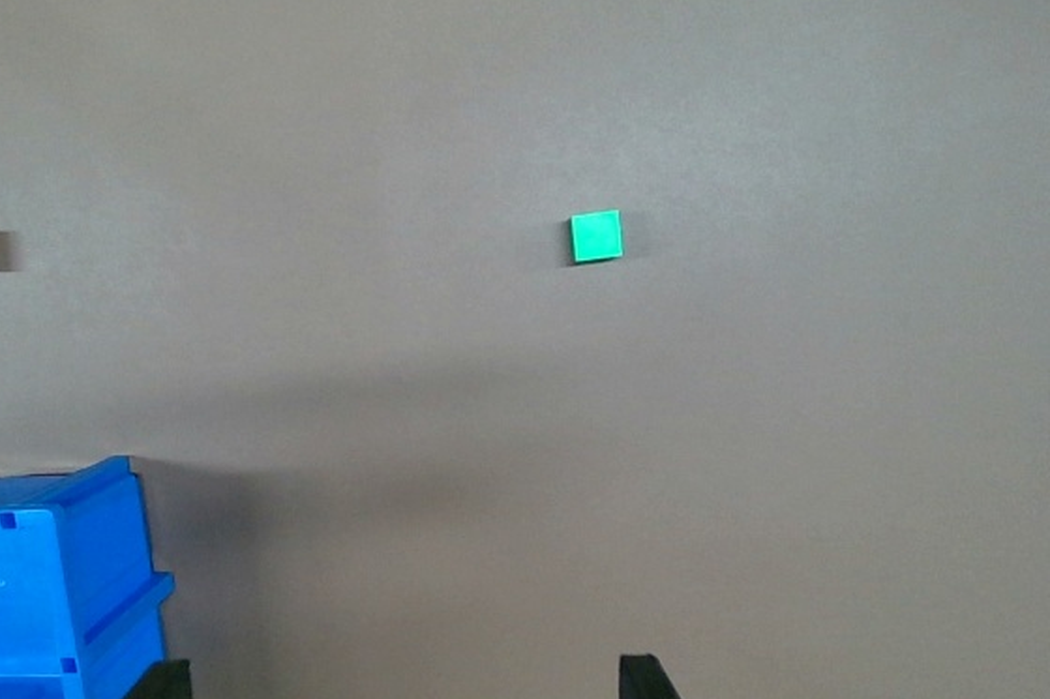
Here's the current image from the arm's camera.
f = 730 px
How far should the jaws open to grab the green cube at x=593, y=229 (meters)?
0.038 meters
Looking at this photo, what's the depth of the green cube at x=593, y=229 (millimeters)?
560 millimeters
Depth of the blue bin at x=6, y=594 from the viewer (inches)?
27.6 inches
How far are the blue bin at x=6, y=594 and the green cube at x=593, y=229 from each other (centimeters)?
64.8 centimeters
